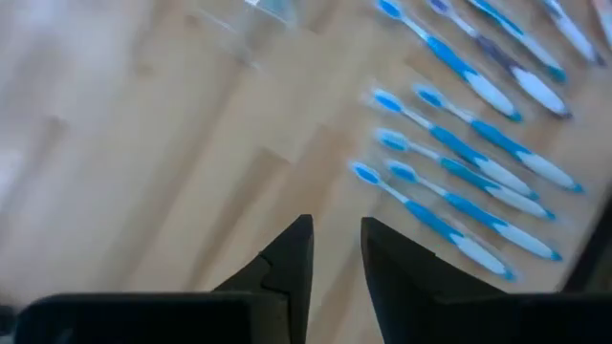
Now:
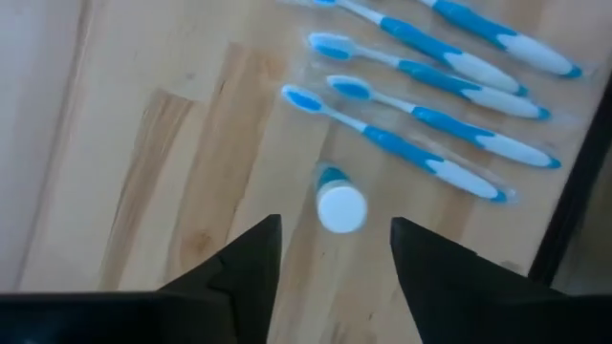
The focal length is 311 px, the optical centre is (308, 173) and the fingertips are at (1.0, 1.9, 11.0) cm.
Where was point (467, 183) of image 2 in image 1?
[481, 258]
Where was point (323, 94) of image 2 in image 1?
[381, 172]
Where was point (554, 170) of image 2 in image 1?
[555, 262]
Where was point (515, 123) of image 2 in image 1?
[526, 219]
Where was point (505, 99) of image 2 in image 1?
[519, 199]
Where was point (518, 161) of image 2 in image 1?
[526, 250]
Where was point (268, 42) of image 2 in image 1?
[345, 128]
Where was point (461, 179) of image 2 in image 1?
[477, 254]
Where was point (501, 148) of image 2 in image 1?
[513, 236]
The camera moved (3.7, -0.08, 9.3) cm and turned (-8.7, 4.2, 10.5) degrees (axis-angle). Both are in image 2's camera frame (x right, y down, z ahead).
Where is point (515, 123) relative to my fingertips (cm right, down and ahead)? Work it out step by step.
Match in image 1: (526, 219)
Lens distortion: small
With the camera's turn undone = (526, 219) rotated by (8.7, -4.2, -10.5) degrees = (494, 134)
Disparity in x = 494 - 515 = -21 px
Pixels from centre = 494 - 308 = 186 px
Depth = (focal length · move right - pixels from centre · move ahead) / disparity = (311 · 3.7 - 186 · 9.3) / (-21) = (1150.7 - 1729.8) / (-21) = -579.1 / (-21) = 27.6 cm
Right of the camera ≈ 18.6 cm
Down from the camera ≈ -4.5 cm
Offset = (right, down, depth) - fingertips = (18.6, -4.5, 27.6) - (1.0, 1.9, 11.0) = (17.6, -6.4, 16.6) cm
Between the fingers? no
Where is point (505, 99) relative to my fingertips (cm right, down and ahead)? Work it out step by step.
Match in image 1: (519, 199)
Lens distortion: small
With the camera's turn undone = (519, 199) rotated by (8.7, -4.2, -10.5) degrees = (486, 116)
Disparity in x = 486 - 505 = -19 px
Pixels from centre = 486 - 308 = 178 px
Depth = (focal length · move right - pixels from centre · move ahead) / disparity = (311 · 3.7 - 178 · 9.3) / (-19) = (1150.7 - 1655.4) / (-19) = -504.7 / (-19) = 26.6 cm
Right of the camera ≈ 17.1 cm
Down from the camera ≈ -6.5 cm
Offset = (right, down, depth) - fingertips = (17.1, -6.5, 26.6) - (1.0, 1.9, 11.0) = (16.1, -8.4, 15.6) cm
Between the fingers? no
